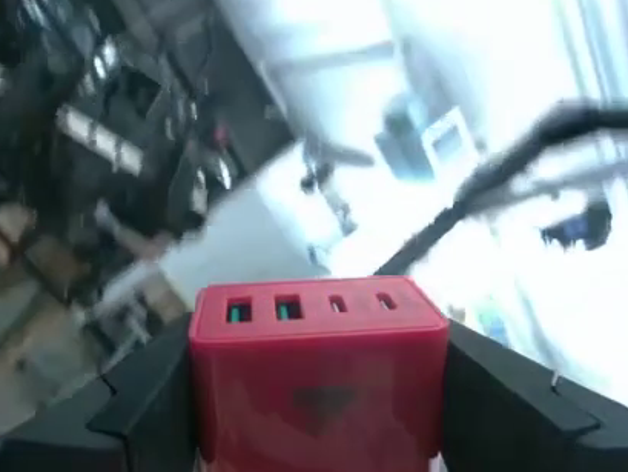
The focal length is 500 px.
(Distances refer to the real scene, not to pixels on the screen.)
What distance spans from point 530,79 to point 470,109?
312 millimetres

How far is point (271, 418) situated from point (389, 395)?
0.02m

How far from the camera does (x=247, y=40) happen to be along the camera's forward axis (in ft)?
10.55

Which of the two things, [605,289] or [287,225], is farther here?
[287,225]

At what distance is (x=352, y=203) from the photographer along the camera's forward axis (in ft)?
10.46

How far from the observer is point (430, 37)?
2.29 m

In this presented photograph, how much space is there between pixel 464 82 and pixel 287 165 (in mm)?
1547

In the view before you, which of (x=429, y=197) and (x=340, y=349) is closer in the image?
(x=340, y=349)

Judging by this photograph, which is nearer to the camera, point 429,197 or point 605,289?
point 605,289

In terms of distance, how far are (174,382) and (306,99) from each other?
3139mm

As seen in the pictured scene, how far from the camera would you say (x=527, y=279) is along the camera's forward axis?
2550 millimetres

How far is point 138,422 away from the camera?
61 mm

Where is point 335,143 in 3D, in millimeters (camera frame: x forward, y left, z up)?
(3068, -123, 559)

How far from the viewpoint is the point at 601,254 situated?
2238mm

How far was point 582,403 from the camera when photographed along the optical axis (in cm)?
6.8

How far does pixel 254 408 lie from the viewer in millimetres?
83

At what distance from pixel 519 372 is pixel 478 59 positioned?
2.28 metres

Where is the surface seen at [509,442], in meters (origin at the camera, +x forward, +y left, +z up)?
(0.073, -0.028, -0.030)

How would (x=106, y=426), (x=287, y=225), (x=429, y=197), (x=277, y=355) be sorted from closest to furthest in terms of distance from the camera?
(x=106, y=426) → (x=277, y=355) → (x=429, y=197) → (x=287, y=225)

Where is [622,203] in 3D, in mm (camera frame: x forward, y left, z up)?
(2108, -1239, 129)

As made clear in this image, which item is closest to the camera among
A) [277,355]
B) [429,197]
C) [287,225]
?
[277,355]

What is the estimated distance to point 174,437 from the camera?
7.6cm

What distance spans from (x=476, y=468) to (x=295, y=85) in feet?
10.43
